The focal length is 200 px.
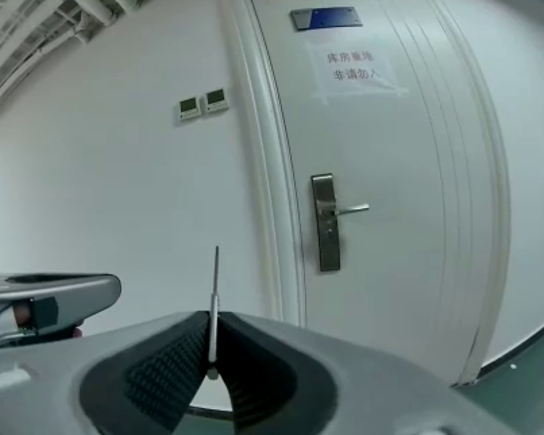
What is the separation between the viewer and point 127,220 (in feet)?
2.29

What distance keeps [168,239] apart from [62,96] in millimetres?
1060

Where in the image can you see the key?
(215, 297)

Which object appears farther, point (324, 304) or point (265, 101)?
point (324, 304)

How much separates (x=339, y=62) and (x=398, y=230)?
2.067 ft

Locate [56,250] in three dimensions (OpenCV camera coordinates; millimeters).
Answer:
(-1156, 205, 712)

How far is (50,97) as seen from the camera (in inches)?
24.68

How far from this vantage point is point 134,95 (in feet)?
2.13

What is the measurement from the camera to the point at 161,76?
0.64m

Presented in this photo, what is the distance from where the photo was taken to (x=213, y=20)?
622 mm

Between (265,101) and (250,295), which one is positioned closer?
(265,101)

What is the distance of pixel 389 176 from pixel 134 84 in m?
1.08

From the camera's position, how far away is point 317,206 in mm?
699

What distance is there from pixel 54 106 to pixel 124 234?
93.3cm

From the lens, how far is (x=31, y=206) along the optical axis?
2.255 feet

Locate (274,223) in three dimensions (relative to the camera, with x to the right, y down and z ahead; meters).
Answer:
(0.010, 0.020, 0.694)

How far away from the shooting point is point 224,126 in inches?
26.38
